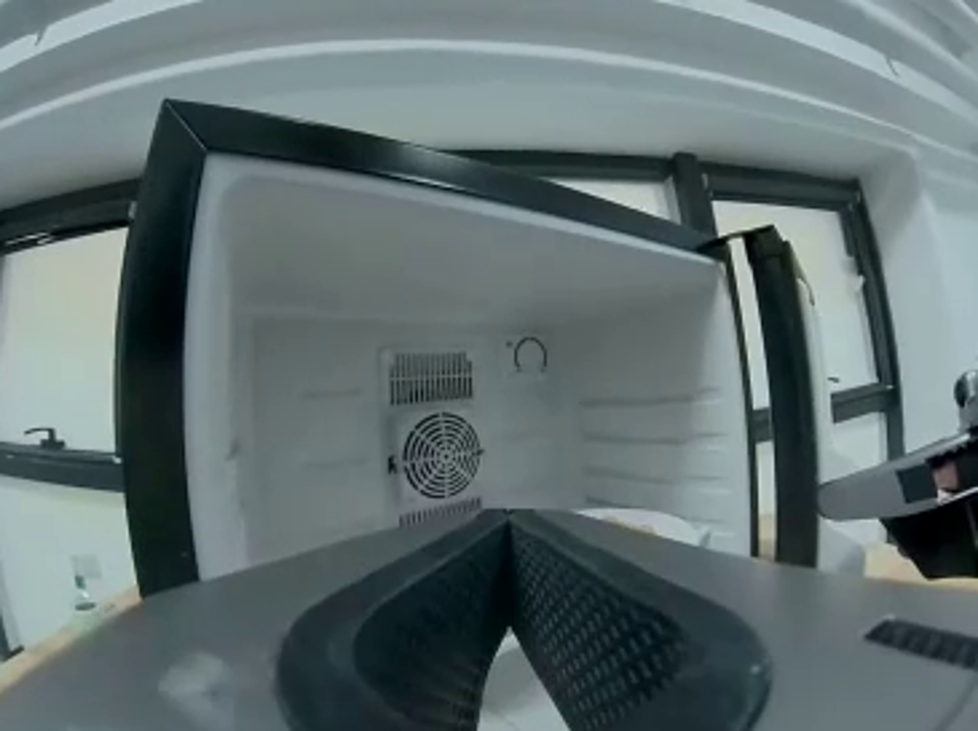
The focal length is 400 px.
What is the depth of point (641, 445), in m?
0.388
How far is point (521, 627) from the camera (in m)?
0.095
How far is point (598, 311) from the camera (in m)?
0.424
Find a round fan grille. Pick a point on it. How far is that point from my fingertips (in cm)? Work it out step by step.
Where the fingertips would meet: at (525, 502), depth: about 11.0 cm
Round fan grille: at (438, 456), depth: about 36.3 cm
Forward = object depth - fingertip depth = 36.3 - 11.0 = 25.3 cm
Right of the fingertips: about -6.3 cm
Down from the fingertips: about 7.7 cm
Straight-line distance = sqrt(forward^2 + right^2 + down^2) = sqrt(25.3^2 + (-6.3)^2 + 7.7^2) = 27.2 cm
